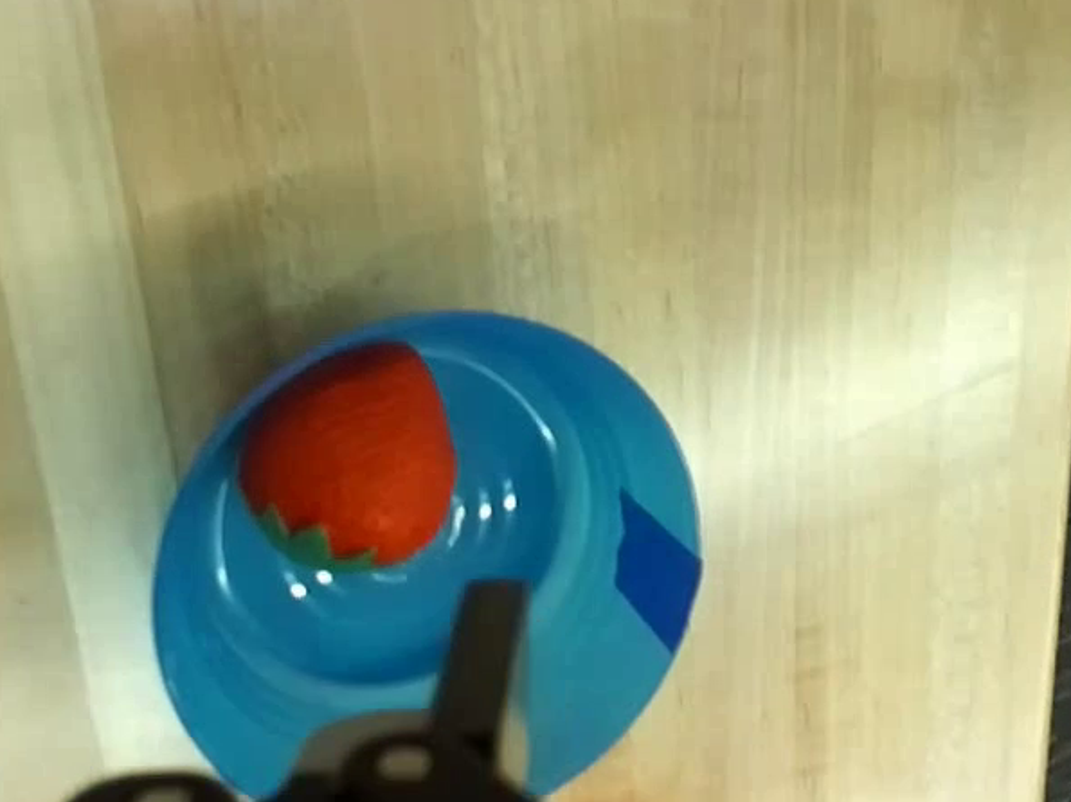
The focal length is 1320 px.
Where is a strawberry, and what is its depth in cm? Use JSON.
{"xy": [350, 454], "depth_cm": 27.0}
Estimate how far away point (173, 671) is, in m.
0.269
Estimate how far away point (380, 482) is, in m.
0.271
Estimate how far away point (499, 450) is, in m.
0.327
